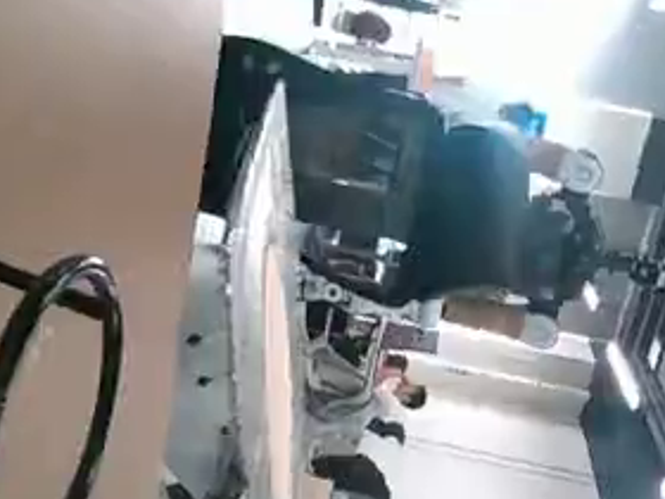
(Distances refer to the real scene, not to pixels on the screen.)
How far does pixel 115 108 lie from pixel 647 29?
618.2 centimetres

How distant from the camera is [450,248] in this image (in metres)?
1.903

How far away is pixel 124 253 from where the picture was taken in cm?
64.2

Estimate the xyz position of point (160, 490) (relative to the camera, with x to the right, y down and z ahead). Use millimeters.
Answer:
(-172, 242, 903)

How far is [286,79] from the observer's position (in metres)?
1.847

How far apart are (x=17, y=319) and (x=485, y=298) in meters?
2.270

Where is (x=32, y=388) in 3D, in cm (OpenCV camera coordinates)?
(-17.3, 8.1, 52.5)

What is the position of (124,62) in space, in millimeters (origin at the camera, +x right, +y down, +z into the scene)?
(-127, -113, 572)

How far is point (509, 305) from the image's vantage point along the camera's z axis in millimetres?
2407

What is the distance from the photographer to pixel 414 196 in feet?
6.307

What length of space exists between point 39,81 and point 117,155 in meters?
0.136

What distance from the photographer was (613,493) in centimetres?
626.6

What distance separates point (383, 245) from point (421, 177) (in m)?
0.175

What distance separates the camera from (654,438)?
614.1 centimetres

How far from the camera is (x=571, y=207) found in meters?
2.310

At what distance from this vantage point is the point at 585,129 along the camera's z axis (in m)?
6.346
